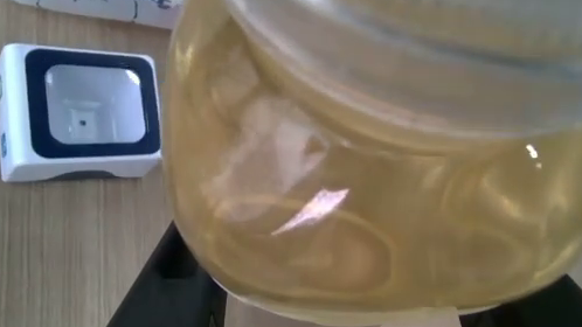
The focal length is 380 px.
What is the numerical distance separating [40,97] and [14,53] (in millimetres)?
36

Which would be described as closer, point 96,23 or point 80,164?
point 80,164

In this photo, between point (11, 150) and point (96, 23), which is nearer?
point (11, 150)

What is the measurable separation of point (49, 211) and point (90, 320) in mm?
96

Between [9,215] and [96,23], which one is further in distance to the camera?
[96,23]

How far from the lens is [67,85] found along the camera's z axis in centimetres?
29.2

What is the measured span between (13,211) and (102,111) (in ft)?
0.342

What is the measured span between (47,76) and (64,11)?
11.0 cm

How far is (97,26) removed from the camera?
0.378 metres

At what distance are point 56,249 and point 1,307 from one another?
0.174 ft

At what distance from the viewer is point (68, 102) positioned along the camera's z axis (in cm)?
28.9

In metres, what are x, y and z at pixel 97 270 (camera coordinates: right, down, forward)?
(-0.165, 0.092, 0.323)

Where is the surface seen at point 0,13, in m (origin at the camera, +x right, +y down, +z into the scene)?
(-0.244, -0.126, 0.327)

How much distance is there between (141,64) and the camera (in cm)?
32.6

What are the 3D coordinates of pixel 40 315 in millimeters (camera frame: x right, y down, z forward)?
(-194, 118, 290)

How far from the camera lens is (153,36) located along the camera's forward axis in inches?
16.38

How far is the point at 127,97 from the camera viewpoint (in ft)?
1.028

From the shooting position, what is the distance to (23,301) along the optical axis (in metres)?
0.286

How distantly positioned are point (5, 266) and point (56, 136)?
0.353 feet

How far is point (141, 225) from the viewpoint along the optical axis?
35.6cm

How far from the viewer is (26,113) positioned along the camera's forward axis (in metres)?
0.271
